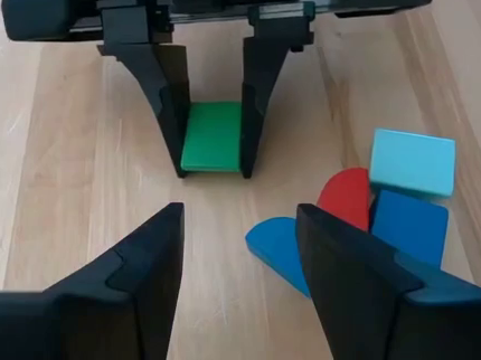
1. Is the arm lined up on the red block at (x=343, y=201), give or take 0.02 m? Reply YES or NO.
NO
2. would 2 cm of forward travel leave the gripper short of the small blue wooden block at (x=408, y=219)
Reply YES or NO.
YES
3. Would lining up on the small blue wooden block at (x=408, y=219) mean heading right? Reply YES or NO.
YES
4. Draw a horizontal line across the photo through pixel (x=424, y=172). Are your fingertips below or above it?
below
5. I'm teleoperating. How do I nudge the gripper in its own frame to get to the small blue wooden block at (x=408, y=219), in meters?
right: 0.077 m, down: 0.021 m, forward: 0.042 m
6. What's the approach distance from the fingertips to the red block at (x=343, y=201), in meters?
0.044 m
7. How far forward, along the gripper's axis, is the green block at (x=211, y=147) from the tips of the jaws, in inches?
3.1 in
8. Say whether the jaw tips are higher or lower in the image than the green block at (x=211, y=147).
lower
